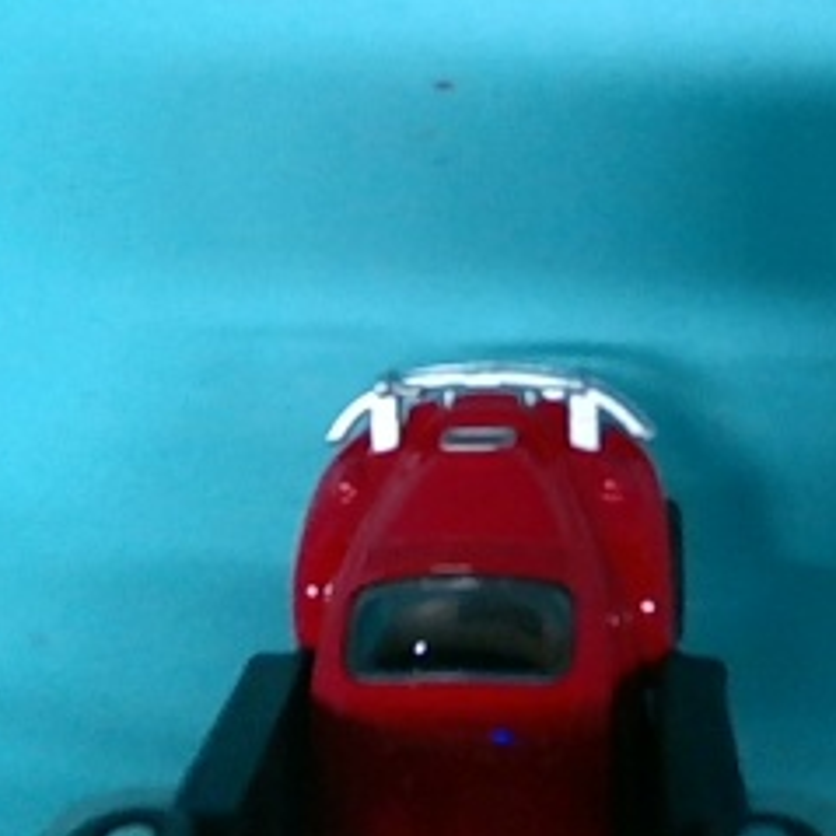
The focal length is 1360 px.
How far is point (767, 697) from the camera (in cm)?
20.2
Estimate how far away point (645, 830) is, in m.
0.144
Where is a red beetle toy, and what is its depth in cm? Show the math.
Pixel: (473, 606)
Edges: (313, 722), (631, 722)
Apparent span = 631 - 313 = 318 px
Real span: about 3.2 cm
Depth = focal length * real span / apparent span = 1360 * 3.2 / 318 = 13.7 cm
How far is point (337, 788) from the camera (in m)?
0.137
